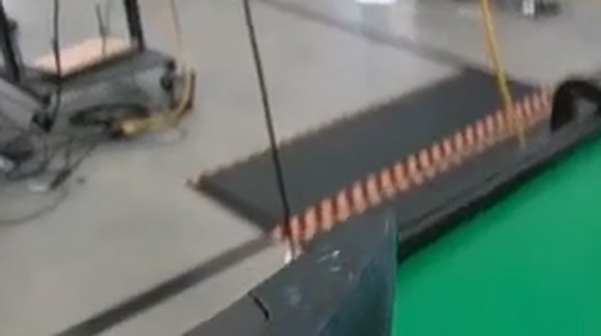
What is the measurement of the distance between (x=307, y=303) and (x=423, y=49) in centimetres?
327.8

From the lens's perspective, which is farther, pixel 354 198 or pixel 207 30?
pixel 207 30

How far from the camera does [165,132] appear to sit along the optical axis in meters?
2.68

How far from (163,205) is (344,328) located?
2.20m

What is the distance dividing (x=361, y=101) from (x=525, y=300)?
93.03 inches

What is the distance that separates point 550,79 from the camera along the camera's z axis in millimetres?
2867

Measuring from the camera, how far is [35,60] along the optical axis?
2.94 metres

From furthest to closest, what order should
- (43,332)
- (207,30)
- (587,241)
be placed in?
(207,30) → (43,332) → (587,241)

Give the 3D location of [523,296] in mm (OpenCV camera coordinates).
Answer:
(145, 85, 438)

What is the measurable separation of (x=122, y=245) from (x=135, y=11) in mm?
1376

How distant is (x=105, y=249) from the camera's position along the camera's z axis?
2066 millimetres

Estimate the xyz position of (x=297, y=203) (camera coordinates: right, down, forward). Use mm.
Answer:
(0, 105, 2147)

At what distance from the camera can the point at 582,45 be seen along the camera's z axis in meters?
3.21

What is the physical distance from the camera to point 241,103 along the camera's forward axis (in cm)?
285.4

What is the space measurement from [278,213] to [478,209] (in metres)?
1.62

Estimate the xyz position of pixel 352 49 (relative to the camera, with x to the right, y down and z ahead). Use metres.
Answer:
(0.254, -0.563, 3.301)

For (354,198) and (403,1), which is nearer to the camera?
(354,198)

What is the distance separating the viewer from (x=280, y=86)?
2958 mm

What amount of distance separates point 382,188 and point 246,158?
0.53 m

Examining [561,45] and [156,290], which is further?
[561,45]

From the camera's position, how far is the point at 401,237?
485 mm

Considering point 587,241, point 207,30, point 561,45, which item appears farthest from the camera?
point 207,30

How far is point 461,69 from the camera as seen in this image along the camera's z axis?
3003mm
